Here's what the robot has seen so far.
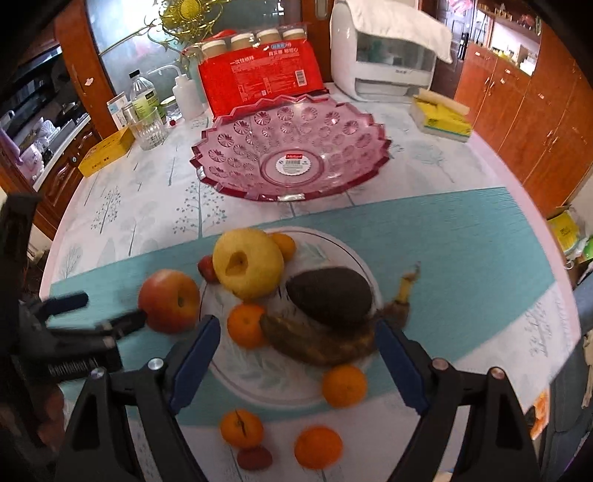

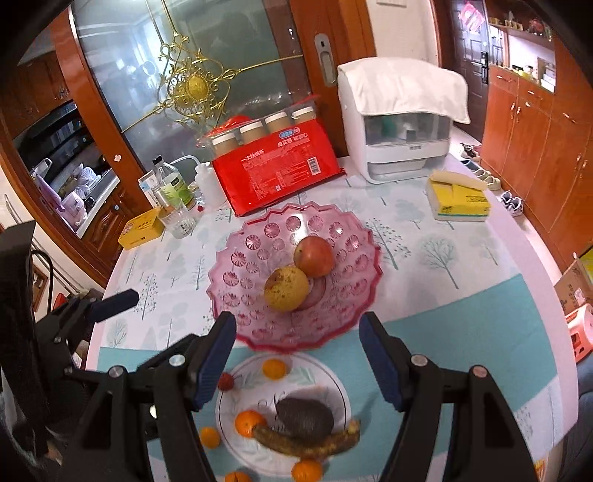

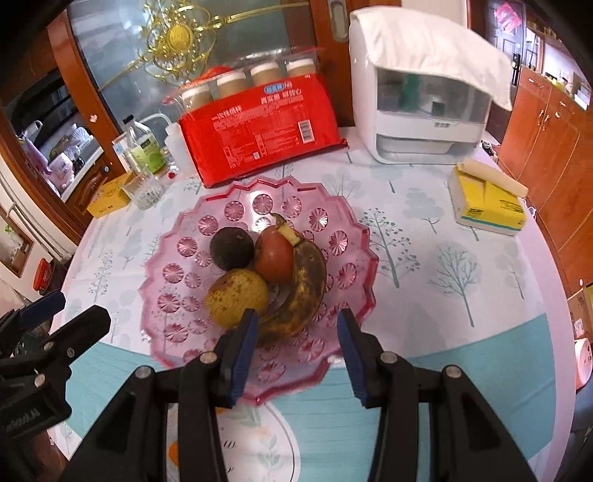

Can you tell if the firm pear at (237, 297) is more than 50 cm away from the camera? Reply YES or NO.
NO
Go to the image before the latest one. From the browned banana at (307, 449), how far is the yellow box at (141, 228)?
69.6 cm
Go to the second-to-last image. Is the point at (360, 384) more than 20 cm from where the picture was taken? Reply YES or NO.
YES
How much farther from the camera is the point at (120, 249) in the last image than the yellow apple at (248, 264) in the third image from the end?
18.6 cm
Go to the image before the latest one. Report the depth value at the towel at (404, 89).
31.5 cm
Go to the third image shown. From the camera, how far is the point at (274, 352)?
21.3 cm
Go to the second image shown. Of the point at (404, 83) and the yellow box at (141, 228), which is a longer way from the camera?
The yellow box at (141, 228)
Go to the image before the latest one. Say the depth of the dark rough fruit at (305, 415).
22.6 cm
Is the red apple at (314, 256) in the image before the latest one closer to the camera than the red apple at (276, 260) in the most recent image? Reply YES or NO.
NO
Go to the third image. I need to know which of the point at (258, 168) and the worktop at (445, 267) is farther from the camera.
The point at (258, 168)
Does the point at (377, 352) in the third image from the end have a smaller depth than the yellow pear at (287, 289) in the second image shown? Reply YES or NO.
YES
